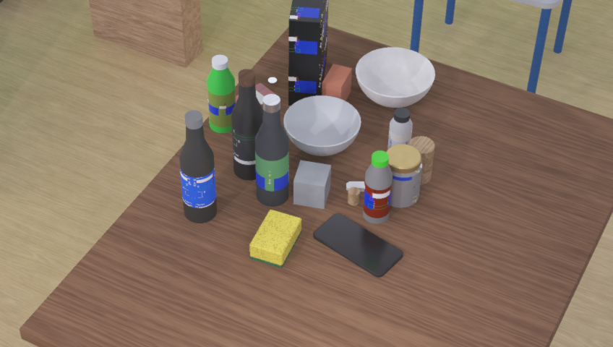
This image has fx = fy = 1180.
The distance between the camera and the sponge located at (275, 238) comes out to 2.04 m.
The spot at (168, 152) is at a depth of 3.53 m.
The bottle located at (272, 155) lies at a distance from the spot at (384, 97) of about 0.33 m.
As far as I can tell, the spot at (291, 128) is 2.26 m from the camera.
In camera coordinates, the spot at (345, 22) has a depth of 4.01 m.
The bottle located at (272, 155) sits 2.06 m from the camera.
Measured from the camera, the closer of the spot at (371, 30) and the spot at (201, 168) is the spot at (201, 168).
